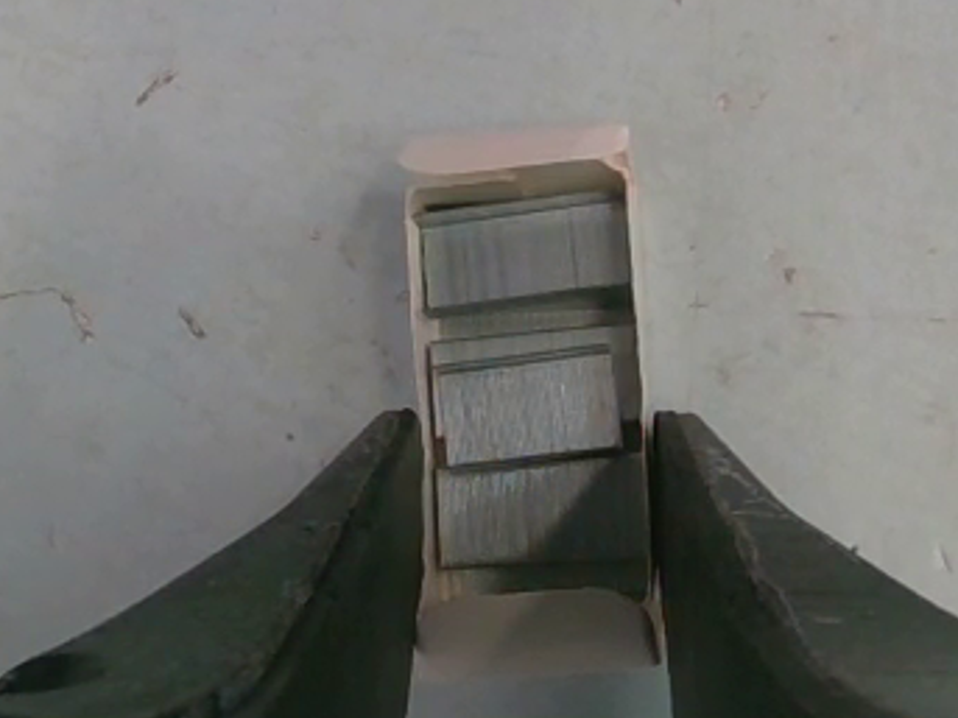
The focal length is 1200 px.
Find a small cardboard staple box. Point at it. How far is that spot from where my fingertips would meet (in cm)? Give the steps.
Where the fingertips would meet: pixel (538, 437), depth ≈ 14.9 cm
Small cardboard staple box: pixel (523, 610), depth ≈ 14.6 cm
Ahead = object depth − fingertip depth = 14.6 − 14.9 = -0.3 cm
Right of the fingertips ≈ -0.2 cm
Down from the fingertips ≈ 2.1 cm
Straight-line distance = √(ahead² + right² + down²) = √((-0.3)² + (-0.2)² + 2.1²) = 2.1 cm
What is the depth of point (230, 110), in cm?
17.7
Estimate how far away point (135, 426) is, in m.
0.170
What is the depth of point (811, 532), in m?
0.103
